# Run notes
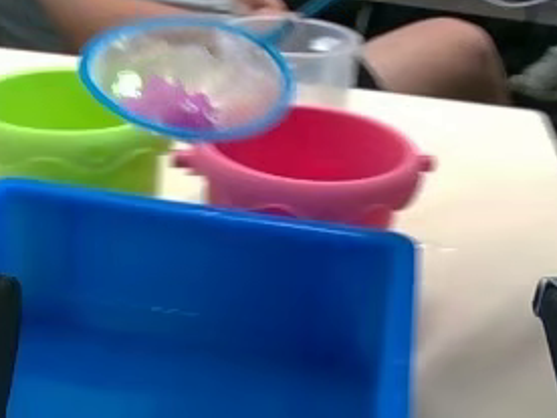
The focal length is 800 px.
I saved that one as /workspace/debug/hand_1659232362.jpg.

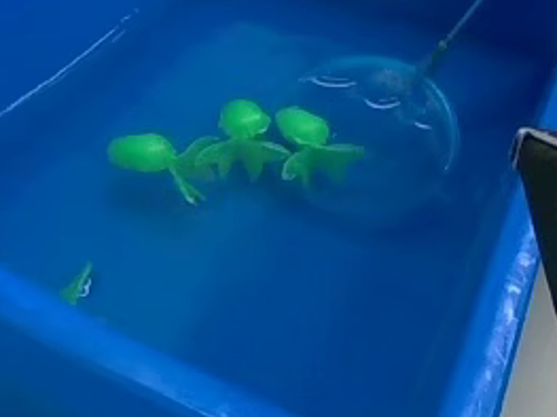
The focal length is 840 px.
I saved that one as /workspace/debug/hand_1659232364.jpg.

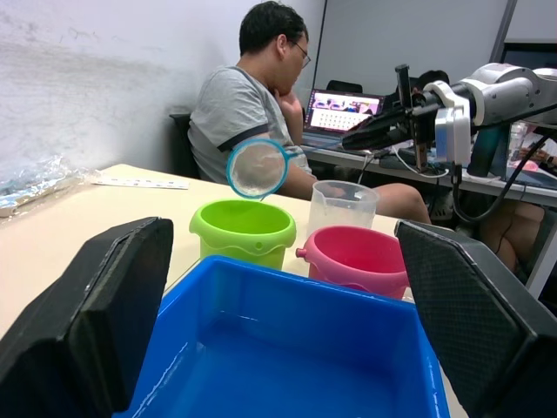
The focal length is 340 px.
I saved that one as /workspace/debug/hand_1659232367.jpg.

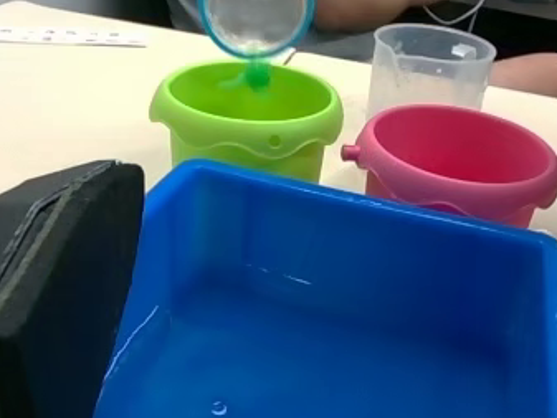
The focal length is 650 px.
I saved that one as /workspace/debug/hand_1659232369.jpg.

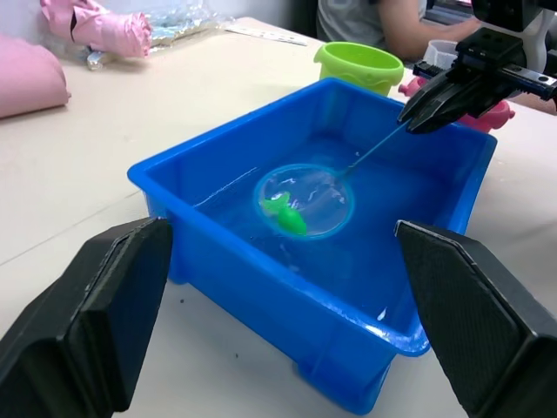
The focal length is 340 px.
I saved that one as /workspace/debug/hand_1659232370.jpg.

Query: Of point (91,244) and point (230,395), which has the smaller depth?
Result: Point (91,244)
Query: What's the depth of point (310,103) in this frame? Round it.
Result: 38 cm
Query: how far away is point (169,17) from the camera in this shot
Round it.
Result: 73 cm
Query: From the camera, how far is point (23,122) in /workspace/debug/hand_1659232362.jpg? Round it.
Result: 47 cm
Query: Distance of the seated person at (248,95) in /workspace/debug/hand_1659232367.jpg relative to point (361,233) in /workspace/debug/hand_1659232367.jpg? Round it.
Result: 70 cm
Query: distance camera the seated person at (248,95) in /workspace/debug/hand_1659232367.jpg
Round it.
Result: 99 cm
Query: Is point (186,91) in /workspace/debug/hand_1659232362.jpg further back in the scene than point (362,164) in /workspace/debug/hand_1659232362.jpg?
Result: No
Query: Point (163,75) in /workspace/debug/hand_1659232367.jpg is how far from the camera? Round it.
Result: 102 cm
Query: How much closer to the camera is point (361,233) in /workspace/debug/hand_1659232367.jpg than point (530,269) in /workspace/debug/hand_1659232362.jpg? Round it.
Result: 9 cm
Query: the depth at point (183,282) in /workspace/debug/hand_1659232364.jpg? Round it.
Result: 26 cm
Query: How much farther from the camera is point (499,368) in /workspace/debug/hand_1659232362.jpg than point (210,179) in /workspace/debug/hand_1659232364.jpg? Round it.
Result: 10 cm
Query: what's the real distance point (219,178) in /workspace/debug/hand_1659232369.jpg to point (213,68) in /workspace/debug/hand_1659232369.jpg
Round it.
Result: 13 cm
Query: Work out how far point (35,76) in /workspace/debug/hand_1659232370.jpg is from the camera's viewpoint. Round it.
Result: 41 cm
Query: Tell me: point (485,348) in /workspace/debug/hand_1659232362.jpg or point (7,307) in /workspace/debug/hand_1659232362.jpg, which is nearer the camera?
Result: Point (7,307) in /workspace/debug/hand_1659232362.jpg
